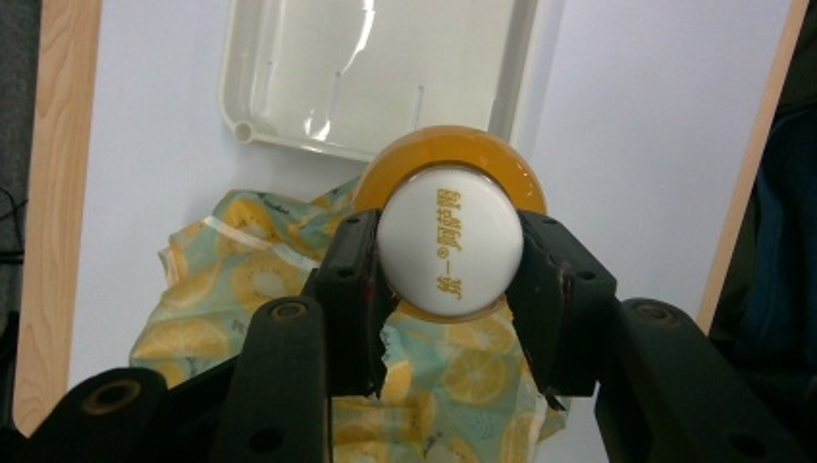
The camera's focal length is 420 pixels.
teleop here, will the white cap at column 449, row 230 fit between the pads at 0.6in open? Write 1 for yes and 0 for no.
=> 0
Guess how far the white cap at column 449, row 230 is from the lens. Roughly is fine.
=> About 9cm.
